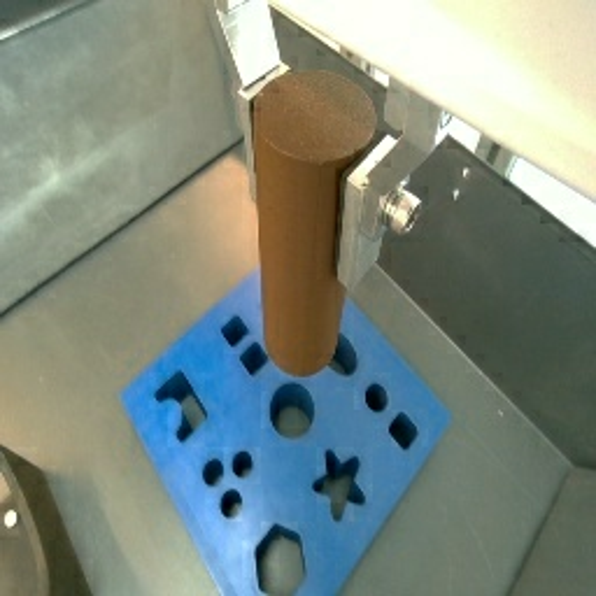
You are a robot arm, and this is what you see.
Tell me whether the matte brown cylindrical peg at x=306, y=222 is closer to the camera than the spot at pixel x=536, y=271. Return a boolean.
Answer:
True
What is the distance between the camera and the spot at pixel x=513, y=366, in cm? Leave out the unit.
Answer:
39.1
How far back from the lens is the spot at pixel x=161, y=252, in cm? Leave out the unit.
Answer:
49.5
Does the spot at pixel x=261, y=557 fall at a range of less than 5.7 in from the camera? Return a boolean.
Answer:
False
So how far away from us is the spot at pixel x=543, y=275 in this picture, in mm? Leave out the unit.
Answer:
333
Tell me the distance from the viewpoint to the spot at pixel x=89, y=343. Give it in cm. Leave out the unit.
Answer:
43.5
